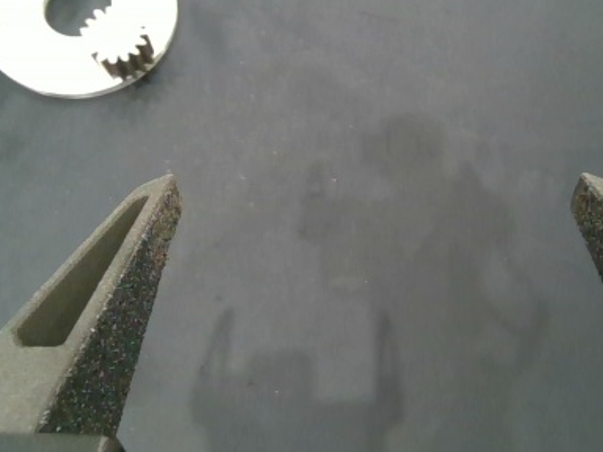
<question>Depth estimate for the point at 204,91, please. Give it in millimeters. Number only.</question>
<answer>369</answer>
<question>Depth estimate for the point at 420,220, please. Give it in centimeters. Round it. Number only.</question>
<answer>35</answer>
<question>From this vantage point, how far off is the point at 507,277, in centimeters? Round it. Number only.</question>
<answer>35</answer>
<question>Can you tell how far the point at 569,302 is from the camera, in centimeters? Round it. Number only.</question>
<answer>34</answer>
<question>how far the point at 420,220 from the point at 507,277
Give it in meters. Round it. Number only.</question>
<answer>0.07</answer>
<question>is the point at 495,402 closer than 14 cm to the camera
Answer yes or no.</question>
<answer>no</answer>
